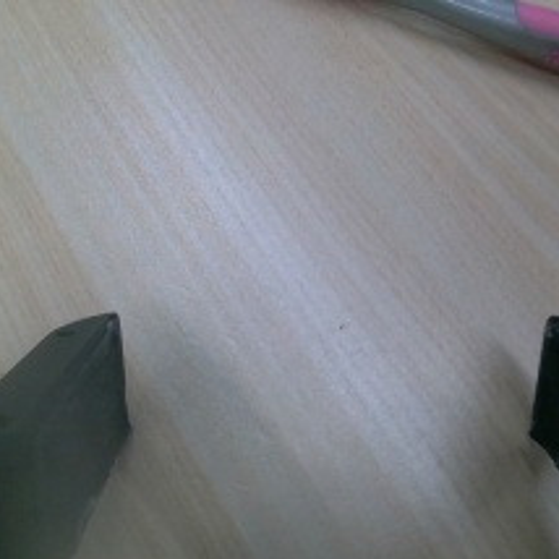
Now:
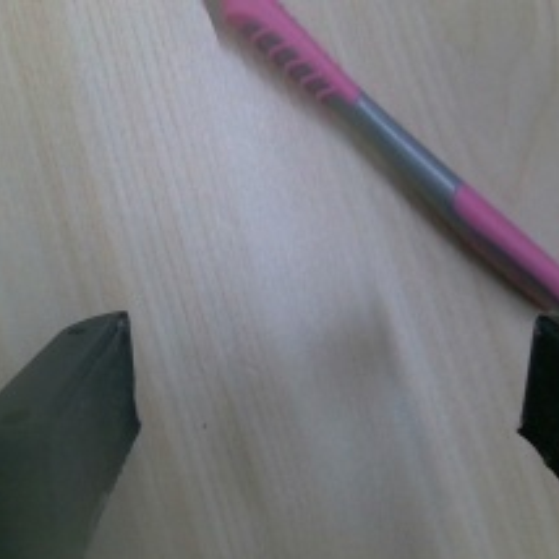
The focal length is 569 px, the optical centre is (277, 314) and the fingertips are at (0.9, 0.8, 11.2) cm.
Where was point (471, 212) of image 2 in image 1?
[541, 25]
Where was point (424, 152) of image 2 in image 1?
out of view
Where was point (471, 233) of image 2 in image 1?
[550, 49]
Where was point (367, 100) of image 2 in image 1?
out of view
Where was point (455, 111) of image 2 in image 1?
out of view
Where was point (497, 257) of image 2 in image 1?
out of view
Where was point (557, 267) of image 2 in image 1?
out of view
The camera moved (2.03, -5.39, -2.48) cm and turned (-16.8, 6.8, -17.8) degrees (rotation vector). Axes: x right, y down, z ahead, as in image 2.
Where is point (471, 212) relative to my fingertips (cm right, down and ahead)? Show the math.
Match in image 1: (541, 25)
Lens distortion: small
With the camera's turn undone = (541, 25) rotated by (16.8, -6.8, 17.8) degrees = (616, -90)
Disparity in y = -90 - 212 = -302 px
Pixels from centre = -90 - 314 = -404 px
Depth = (focal length * move down - pixels from centre * move ahead) / disparity = (569 * (-5.39) - (-404) * (-2.48)) / (-302) = (-3066.91 - 1001.92) / (-302) = -4068.83 / (-302) = 13.5 cm
Right of the camera = (x - centre x) * depth / focal length = (471 - 277) * 13.5 / 569 = 4.6 cm
Down from the camera = (y - centre y) * depth / focal length = (212 - 314) * 13.5 / 569 = -2.4 cm
From the fingertips = (right, down, depth) - fingertips = (4.6, -2.4, 13.5) - (0.9, 0.8, 11.2) = (3.7, -3.2, 2.3) cm
If I closed now, would that point be between the fingertips? no
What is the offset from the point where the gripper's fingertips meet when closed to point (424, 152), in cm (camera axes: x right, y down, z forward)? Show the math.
Match in image 1: out of view, so can't triangulate
Estimated depth: about 13.3 cm
Right of the camera = (x - centre x) * depth / focal length = (424 - 277) * 13.3 / 569 = 3.4 cm
Down from the camera = (y - centre y) * depth / focal length = (152 - 314) * 13.3 / 569 = -3.8 cm
From the fingertips = (right, down, depth) - fingertips = (3.4, -3.8, 13.3) - (0.9, 0.8, 11.2) = (2.5, -4.6, 2.1) cm
If I closed now, would that point be between the fingertips? no
